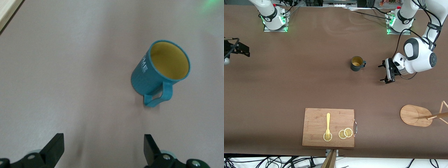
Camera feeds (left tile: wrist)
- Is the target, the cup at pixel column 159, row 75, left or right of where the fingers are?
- Hmm, right.
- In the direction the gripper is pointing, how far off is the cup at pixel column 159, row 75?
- 5.8 cm ahead.
